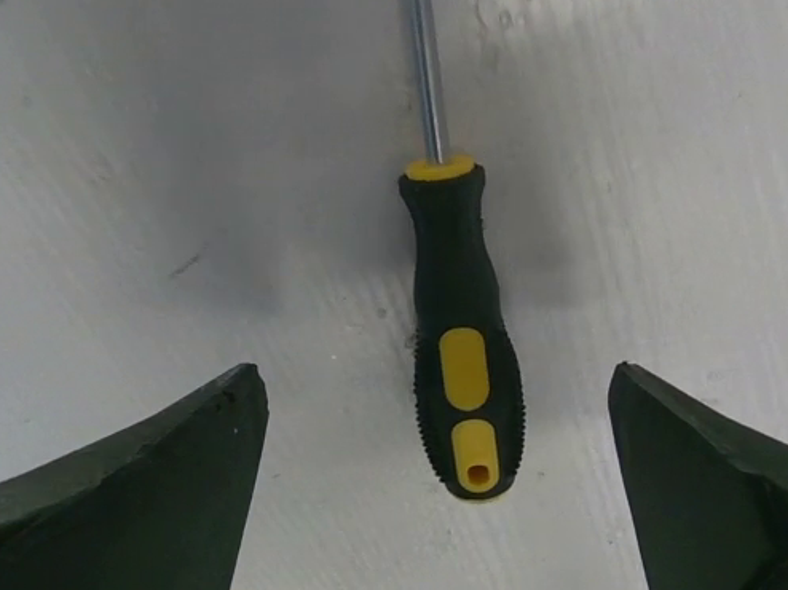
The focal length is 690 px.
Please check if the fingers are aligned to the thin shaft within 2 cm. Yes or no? No.
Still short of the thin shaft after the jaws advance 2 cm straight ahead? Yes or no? Yes.
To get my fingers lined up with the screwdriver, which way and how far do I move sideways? 0.6 cm right.
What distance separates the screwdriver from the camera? About 15.2 cm.
